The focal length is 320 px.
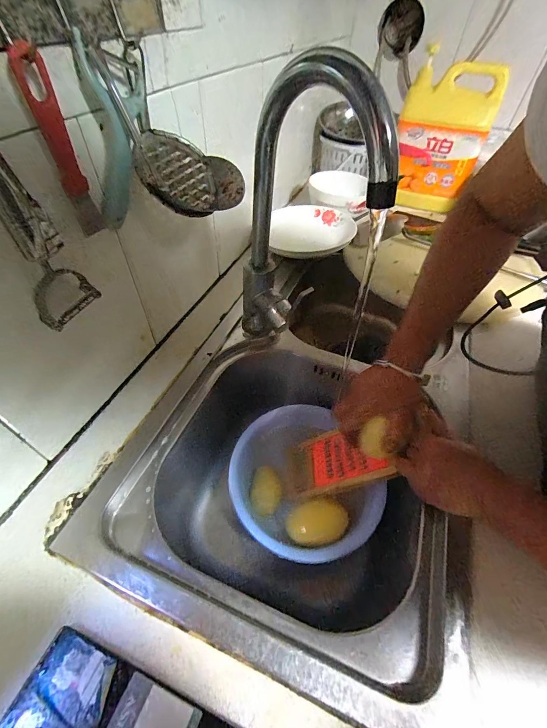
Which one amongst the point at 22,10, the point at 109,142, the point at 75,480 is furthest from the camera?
the point at 75,480

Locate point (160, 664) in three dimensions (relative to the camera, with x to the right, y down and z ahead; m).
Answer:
(-0.089, 0.236, 0.250)

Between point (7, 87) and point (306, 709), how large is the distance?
492 mm

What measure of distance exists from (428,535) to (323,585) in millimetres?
190

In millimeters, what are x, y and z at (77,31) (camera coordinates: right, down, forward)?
(-145, -246, 236)

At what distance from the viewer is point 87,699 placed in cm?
23.1

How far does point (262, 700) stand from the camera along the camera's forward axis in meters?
0.24

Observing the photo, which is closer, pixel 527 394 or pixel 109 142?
pixel 109 142

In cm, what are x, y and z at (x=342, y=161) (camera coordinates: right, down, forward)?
(16.2, -47.8, 74.9)

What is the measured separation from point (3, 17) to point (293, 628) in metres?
0.50

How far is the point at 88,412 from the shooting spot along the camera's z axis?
1.239ft

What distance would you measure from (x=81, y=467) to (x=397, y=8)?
1160 mm

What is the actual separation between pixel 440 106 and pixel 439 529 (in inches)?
30.15

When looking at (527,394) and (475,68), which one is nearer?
(527,394)

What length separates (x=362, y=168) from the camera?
752 millimetres

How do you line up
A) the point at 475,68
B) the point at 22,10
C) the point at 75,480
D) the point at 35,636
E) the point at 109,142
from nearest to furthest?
the point at 22,10 → the point at 35,636 → the point at 109,142 → the point at 75,480 → the point at 475,68

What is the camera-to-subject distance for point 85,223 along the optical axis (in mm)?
290

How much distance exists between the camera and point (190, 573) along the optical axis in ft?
1.00

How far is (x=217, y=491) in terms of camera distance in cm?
51.0

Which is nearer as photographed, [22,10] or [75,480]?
[22,10]

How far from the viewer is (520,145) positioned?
0.968 feet

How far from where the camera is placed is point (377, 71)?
0.85m

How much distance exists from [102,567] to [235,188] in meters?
0.40
